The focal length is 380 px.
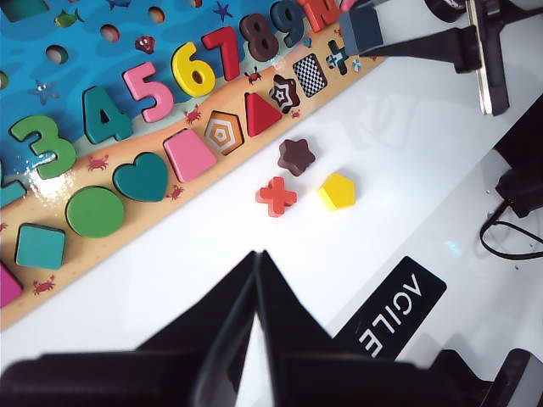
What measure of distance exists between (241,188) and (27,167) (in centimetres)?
13.8

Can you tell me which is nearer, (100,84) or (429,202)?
(100,84)

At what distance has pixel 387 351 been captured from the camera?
35.6cm

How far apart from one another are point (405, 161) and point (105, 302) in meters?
0.289

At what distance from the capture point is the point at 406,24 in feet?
1.435

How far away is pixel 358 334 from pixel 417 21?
35.4cm

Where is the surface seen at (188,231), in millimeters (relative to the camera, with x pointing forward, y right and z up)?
(274, -64, -19)

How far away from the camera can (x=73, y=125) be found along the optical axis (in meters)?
0.227

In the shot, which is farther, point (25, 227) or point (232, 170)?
point (232, 170)

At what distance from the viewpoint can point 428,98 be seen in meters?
0.419

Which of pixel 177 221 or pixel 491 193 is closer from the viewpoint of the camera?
pixel 177 221

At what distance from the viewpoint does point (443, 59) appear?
0.253m

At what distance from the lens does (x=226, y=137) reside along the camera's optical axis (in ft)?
0.935

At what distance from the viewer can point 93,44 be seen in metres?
0.233

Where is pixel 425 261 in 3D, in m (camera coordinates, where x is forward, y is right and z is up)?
(0.407, 0.155, -0.060)

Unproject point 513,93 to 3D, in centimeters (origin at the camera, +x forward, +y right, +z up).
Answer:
(49.6, 30.1, 14.2)

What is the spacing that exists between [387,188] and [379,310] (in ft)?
0.379

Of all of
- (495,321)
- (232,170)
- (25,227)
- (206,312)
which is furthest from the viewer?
(495,321)

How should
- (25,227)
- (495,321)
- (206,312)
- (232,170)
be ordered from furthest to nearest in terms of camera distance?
(495,321)
(232,170)
(25,227)
(206,312)

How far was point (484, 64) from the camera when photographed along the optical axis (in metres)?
0.251

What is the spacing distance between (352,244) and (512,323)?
0.817 ft

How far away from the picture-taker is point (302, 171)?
31.0cm

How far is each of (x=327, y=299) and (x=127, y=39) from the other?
236mm
